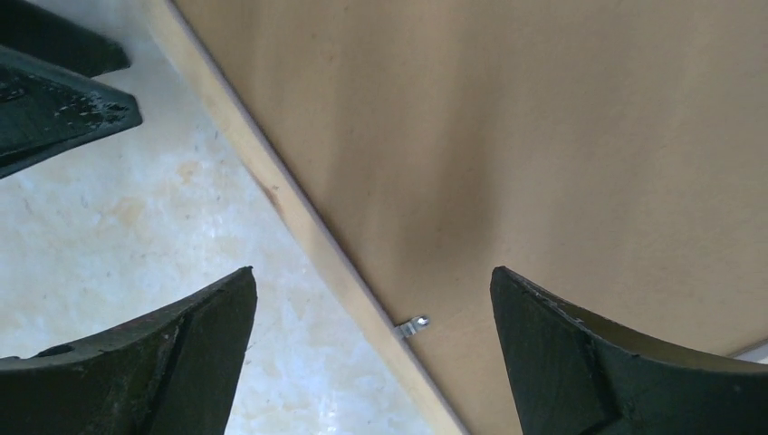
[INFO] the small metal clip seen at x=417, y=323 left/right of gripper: Right.
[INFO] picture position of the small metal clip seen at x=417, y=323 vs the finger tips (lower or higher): Lower.
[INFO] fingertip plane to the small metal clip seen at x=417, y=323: 17 millimetres.
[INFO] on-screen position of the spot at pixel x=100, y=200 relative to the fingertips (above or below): Above.
